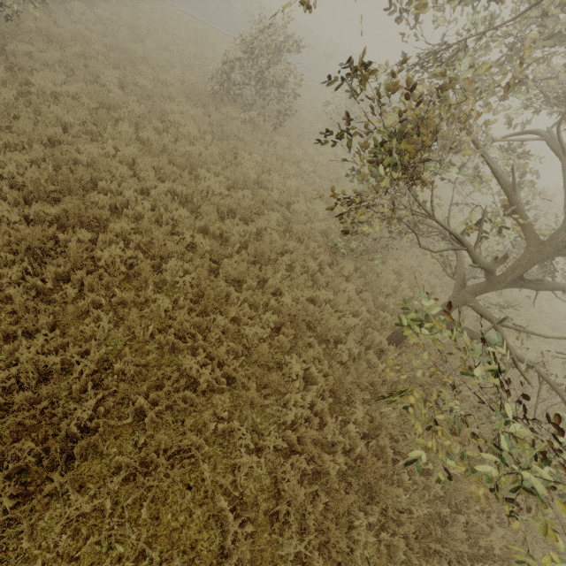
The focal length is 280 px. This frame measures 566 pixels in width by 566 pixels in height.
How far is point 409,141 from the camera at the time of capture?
331 centimetres

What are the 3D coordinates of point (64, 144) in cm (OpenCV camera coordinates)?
(-582, -368, 753)

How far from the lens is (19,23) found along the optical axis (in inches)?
409

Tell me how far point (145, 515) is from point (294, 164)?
10.8 meters

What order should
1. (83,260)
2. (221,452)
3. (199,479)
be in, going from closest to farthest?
1. (199,479)
2. (221,452)
3. (83,260)

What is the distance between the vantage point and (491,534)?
15.7 feet

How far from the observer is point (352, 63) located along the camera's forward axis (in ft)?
9.91

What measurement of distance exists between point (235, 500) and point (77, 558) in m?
1.95

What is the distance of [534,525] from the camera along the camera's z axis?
511 centimetres

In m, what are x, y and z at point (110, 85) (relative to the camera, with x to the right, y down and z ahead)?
(-5.93, -6.82, 9.76)

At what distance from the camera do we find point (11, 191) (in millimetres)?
5793

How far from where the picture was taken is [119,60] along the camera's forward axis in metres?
11.8

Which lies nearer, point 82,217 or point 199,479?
point 199,479

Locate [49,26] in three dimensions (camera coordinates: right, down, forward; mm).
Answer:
(-8576, -9419, 10375)

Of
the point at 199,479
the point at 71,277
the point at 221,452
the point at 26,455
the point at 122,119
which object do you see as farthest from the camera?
the point at 122,119

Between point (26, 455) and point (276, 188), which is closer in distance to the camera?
point (26, 455)

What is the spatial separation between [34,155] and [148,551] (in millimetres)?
8073

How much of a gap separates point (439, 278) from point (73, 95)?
13.4 m

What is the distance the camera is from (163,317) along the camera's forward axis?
18.5 feet

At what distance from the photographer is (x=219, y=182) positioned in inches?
350

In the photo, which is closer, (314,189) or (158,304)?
(158,304)

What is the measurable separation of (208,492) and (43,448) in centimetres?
230
